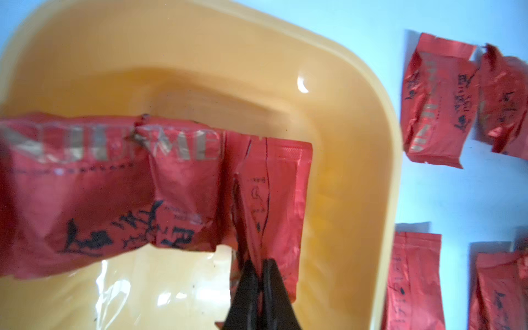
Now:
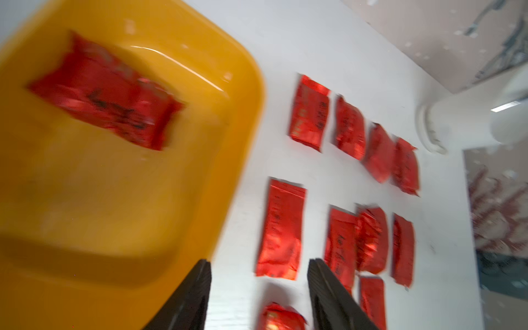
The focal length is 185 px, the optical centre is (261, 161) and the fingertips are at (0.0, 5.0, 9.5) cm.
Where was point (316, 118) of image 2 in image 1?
[453, 111]
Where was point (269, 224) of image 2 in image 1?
[391, 305]
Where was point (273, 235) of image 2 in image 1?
[398, 320]
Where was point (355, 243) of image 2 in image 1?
[522, 294]
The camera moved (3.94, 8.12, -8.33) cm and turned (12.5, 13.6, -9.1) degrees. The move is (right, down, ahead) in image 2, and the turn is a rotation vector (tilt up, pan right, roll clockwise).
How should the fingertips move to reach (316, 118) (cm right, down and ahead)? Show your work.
Same point in image 1: (453, 111)
Lens distortion: small
Corrected for the turn = (453, 111) rotated by (-12.5, -13.6, 9.1) degrees = (378, 179)
Shift in x = 378 - 316 = 62 px
Pixels from centre = 378 - 261 = 117 px
Depth = (focal length * move right - pixels from centre * move ahead) / shift = (185 * 3.94 - 117 * (-8.33)) / 62 = (728.9 - (-974.61)) / 62 = 1703.51 / 62 = 27.5 cm
Right of the camera ~ 8.1 cm
Down from the camera ~ -6.0 cm
Offset = (right, down, depth) - fingertips = (8.1, -6.0, 27.5) - (0.0, 5.0, 9.5) = (8.1, -11.0, 18.0) cm
If I closed now, would that point be between the fingertips? no
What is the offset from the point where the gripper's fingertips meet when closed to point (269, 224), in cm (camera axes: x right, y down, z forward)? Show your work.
Same point in image 1: (391, 305)
Lens distortion: small
Corrected for the turn = (391, 305) rotated by (-12.5, -13.6, 9.1) degrees = (326, 377)
Shift in y = 377 - 224 = 153 px
Pixels from centre = 377 - 161 = 216 px
Depth = (focal length * move down - pixels from centre * move ahead) / shift = (185 * 8.12 - 216 * (-8.33)) / 153 = (1502.2 - (-1799.28)) / 153 = 3301.48 / 153 = 21.6 cm
Right of the camera ~ 1.0 cm
Down from the camera ~ 6.8 cm
Offset = (right, down, depth) - fingertips = (1.0, 6.8, 21.6) - (0.0, 5.0, 9.5) = (1.0, 1.8, 12.1) cm
If I closed now, would that point be between the fingertips? no
